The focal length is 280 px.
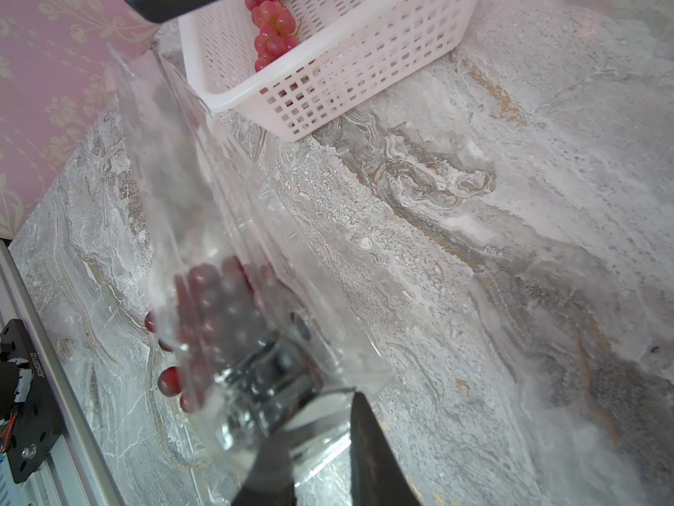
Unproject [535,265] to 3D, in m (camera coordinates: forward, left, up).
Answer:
(0.208, -0.138, -0.008)

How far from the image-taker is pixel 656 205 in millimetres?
196

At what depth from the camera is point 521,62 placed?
252mm

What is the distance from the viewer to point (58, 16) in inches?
16.54

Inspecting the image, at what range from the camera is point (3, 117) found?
42.1 cm

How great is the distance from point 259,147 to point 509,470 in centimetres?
33.9

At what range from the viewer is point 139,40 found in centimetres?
51.2

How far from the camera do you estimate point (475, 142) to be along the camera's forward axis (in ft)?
0.804

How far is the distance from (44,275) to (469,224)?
56.0 centimetres

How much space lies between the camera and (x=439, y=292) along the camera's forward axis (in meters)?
0.221

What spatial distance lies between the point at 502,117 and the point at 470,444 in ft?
0.761

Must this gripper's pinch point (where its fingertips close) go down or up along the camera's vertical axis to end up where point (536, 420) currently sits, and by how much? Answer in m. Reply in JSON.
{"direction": "down", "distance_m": 0.047}

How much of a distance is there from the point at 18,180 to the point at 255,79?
0.577 m

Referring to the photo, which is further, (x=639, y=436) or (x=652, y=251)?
(x=652, y=251)

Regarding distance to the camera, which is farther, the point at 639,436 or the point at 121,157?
the point at 121,157

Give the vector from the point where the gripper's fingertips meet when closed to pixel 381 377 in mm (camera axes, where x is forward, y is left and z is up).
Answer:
(121, -38, -37)

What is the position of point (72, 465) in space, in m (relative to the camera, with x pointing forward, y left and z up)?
(0.283, 0.277, -0.207)

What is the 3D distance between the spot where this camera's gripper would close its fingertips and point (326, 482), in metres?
0.156

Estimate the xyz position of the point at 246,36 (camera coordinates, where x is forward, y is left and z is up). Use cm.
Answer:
(33.1, 11.0, 24.2)

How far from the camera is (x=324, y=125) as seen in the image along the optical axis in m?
0.302

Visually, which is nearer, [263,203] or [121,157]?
[263,203]

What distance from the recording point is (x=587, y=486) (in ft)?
0.558

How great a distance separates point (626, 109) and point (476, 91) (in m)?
0.102

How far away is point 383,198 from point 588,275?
15.0 cm

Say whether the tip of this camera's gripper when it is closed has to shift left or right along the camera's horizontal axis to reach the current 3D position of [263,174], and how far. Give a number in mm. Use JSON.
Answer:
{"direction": "left", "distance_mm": 76}

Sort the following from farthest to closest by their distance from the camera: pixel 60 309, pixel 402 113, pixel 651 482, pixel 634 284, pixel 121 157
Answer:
1. pixel 121 157
2. pixel 60 309
3. pixel 402 113
4. pixel 634 284
5. pixel 651 482

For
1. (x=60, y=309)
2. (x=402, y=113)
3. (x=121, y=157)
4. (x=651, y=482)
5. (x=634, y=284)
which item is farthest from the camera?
(x=121, y=157)
